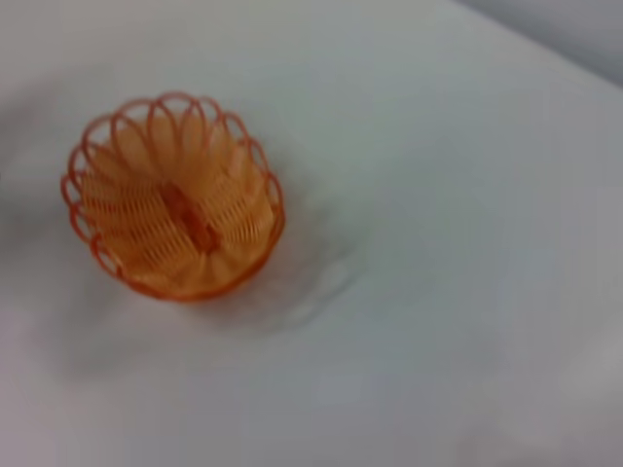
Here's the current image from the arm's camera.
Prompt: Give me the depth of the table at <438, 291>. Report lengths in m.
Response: 0.353 m

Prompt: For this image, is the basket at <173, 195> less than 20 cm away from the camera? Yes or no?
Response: no

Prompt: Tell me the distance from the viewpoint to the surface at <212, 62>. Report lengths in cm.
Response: 51.0 cm

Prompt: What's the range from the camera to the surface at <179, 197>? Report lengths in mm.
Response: 419 mm

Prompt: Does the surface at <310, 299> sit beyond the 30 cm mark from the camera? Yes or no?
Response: yes

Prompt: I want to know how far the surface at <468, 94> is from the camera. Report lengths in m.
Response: 0.443 m

